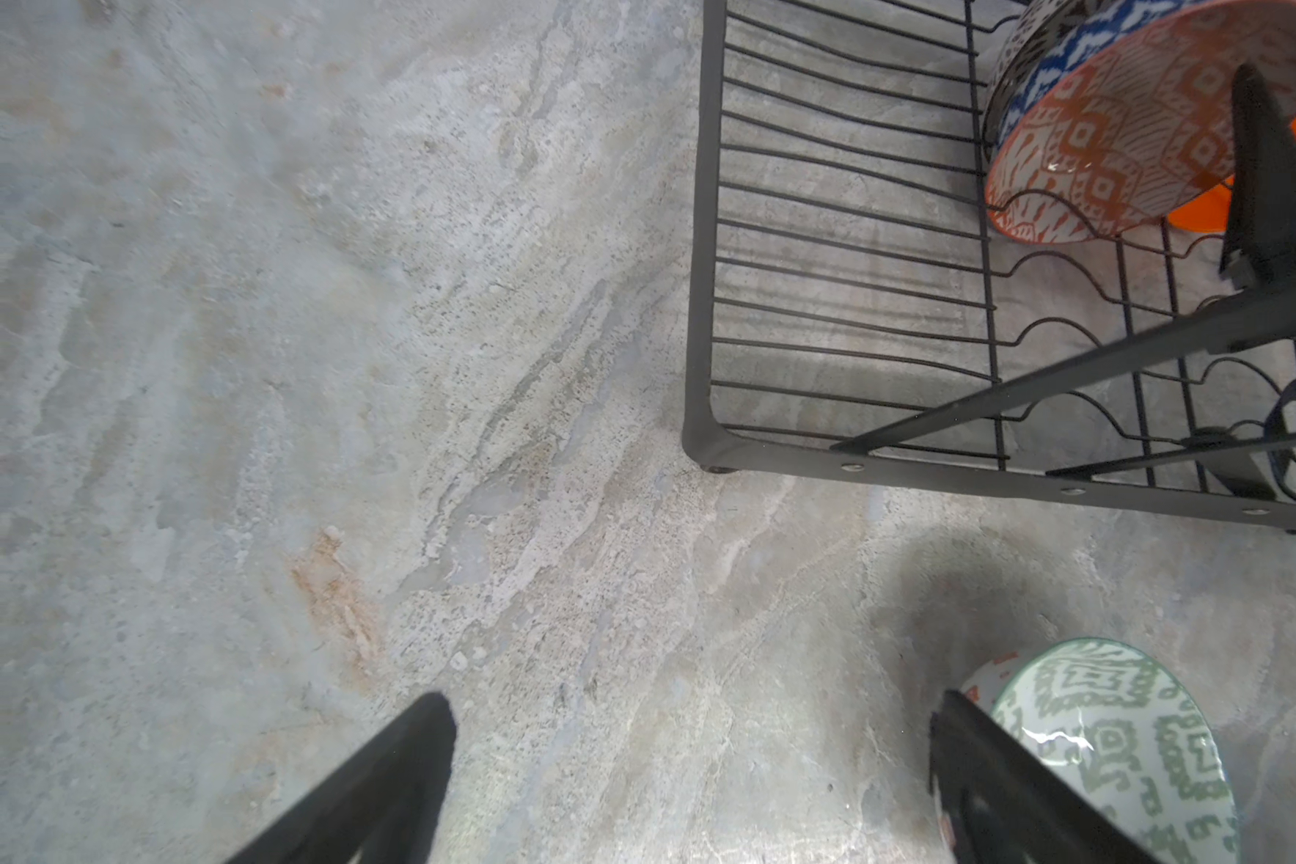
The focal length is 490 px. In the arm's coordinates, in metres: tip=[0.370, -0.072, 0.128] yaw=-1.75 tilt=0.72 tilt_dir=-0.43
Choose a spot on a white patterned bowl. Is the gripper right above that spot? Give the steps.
White patterned bowl: pixel (1093, 706)
Going straight down, the gripper lands at: (635, 627)
Offset right in the image: about 0.200 m
Offset up in the image: about -0.034 m
Image right, in the arm's axes = (cos(yaw), sin(yaw)) = (cos(-1.75), sin(-1.75)) = (-0.178, -0.984)
Image up, in the arm's axes = (-sin(yaw), cos(yaw)) = (0.984, -0.178)
Move = offset right * image right + offset up * image up = 0.200 * (-0.178, -0.984) + (-0.034) * (0.984, -0.178) = (-0.069, -0.191) m
Target = tip + move = (0.370, -0.072) + (-0.069, -0.191) = (0.301, -0.263) m
Length of the move = sqrt((-0.069)^2 + (-0.191)^2) = 0.203 m
Lined up (within 0.02 m)? 0.203 >= 0.02, so no
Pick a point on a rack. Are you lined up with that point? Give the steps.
Rack: pixel (917, 352)
Going straight down, the gripper lands at: (635, 627)
Offset right in the image: about 0.142 m
Offset up in the image: about 0.123 m
Image right, in the arm's axes = (cos(yaw), sin(yaw)) = (cos(-1.75), sin(-1.75)) = (-0.178, -0.984)
Image up, in the arm's axes = (-sin(yaw), cos(yaw)) = (0.984, -0.178)
Move = offset right * image right + offset up * image up = 0.142 * (-0.178, -0.984) + 0.123 * (0.984, -0.178) = (0.096, -0.162) m
Target = tip + move = (0.370, -0.072) + (0.096, -0.162) = (0.466, -0.234) m
Length of the move = sqrt(0.096^2 + (-0.162)^2) = 0.188 m
Lined up (within 0.02 m)? 0.188 >= 0.02, so no
